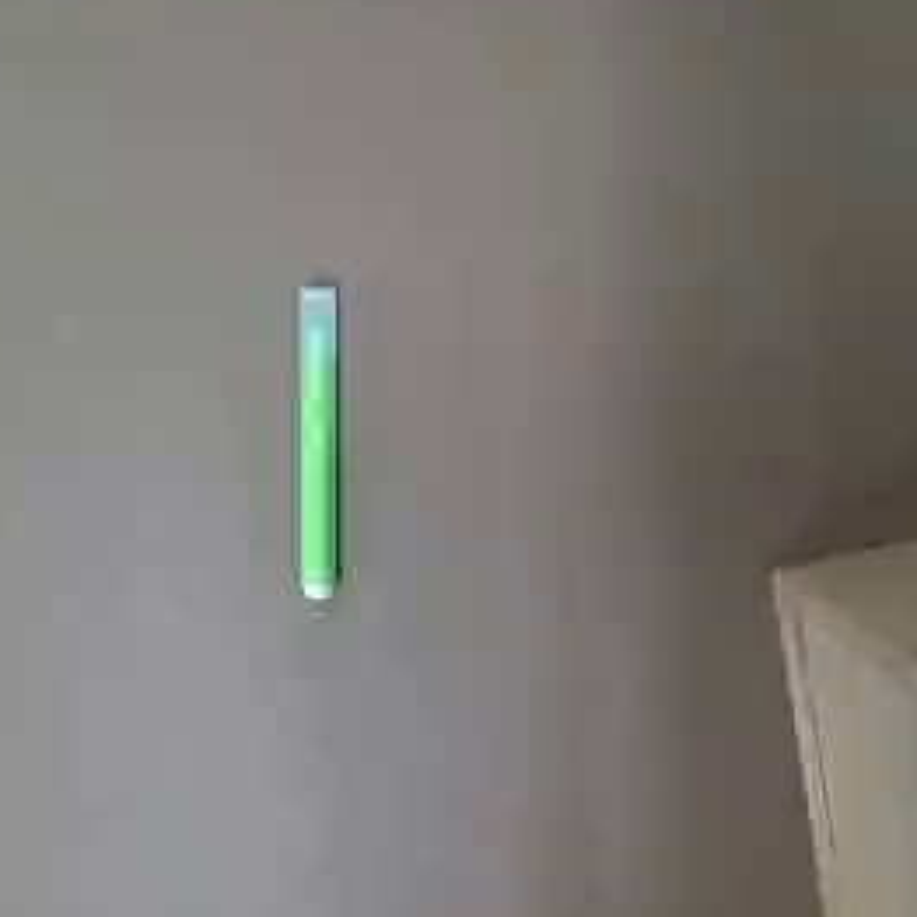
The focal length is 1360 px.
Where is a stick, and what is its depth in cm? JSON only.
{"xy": [323, 446], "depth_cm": 58.9}
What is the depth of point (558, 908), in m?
0.63
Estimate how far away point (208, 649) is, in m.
0.61
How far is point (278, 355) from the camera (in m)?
0.58
